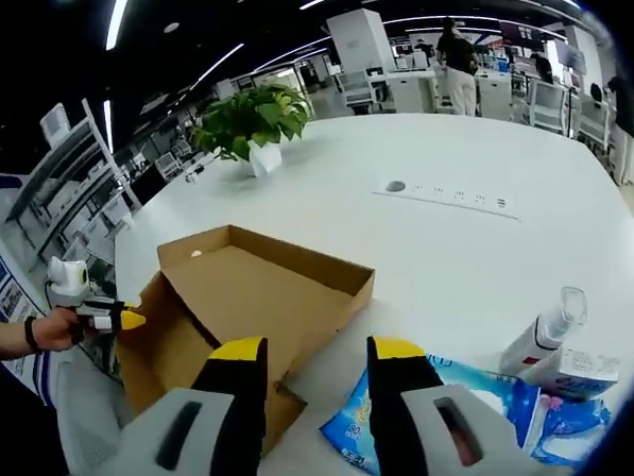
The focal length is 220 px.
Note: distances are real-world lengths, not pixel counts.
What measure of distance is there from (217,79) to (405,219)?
684.3 centimetres

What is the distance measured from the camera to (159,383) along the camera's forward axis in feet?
0.68

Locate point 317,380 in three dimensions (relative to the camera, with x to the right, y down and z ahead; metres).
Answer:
(0.000, 0.154, 0.207)

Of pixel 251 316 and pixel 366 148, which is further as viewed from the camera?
pixel 366 148

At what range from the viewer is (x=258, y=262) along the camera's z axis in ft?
1.12

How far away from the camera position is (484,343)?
16.8cm

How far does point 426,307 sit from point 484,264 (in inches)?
4.16

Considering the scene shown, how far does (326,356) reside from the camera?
226 millimetres

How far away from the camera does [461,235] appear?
280mm

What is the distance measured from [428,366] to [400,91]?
3100mm

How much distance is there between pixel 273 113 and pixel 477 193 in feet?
1.71

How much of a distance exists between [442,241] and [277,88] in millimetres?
579

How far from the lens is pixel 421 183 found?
0.40 m

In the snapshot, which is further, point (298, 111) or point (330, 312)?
point (298, 111)

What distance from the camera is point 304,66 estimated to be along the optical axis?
4.73 metres

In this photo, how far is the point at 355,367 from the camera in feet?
0.68

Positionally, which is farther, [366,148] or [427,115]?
[427,115]

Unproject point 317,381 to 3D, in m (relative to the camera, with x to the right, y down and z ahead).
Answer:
(0.000, 0.155, 0.206)

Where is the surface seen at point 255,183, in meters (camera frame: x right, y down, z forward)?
(-0.192, -0.171, 0.667)

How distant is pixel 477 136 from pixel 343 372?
0.68 metres

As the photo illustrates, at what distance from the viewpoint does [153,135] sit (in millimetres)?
4428

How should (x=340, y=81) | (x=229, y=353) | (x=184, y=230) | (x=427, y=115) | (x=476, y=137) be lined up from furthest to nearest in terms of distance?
(x=340, y=81), (x=427, y=115), (x=184, y=230), (x=476, y=137), (x=229, y=353)

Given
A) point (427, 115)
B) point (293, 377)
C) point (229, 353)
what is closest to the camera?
point (229, 353)
